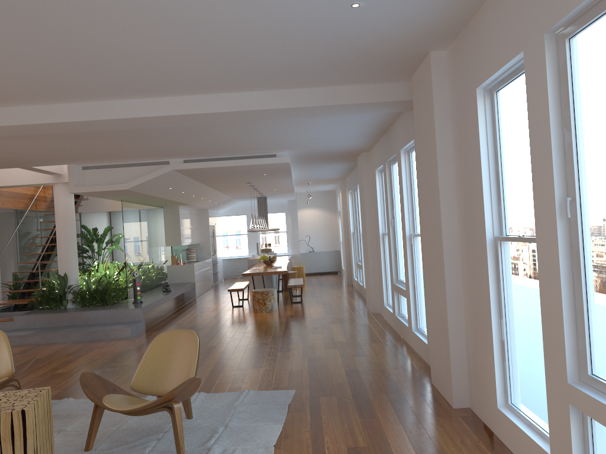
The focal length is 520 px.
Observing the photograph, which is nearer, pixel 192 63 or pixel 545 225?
pixel 545 225

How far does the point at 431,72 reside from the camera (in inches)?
162

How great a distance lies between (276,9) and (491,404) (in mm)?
2943

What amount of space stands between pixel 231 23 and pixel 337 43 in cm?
85

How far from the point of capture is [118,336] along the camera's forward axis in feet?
26.1

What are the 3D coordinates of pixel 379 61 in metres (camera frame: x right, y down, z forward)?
(0.62, -1.35, 4.27)

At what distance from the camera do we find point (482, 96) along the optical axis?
3.49 m

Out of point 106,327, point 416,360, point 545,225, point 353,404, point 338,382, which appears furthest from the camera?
point 106,327

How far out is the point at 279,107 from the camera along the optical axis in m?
4.94

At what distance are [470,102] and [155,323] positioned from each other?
715 centimetres

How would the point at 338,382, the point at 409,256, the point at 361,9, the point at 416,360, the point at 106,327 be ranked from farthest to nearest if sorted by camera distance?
the point at 106,327 → the point at 409,256 → the point at 416,360 → the point at 338,382 → the point at 361,9

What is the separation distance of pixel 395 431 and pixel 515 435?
832mm

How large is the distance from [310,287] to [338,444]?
9933mm

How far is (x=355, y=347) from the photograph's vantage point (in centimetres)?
639

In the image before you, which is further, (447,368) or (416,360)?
(416,360)

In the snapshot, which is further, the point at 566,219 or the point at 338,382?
the point at 338,382

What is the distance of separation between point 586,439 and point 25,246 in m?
11.2

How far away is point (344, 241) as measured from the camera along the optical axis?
13.6 meters

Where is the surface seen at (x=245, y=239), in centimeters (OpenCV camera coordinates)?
(-197, 44, 1809)

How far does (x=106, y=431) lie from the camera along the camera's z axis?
13.3 ft

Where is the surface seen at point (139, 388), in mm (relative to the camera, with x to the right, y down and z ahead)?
(-1237, 1223, 3981)

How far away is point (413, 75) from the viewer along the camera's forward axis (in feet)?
15.5

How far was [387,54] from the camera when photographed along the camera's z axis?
410cm
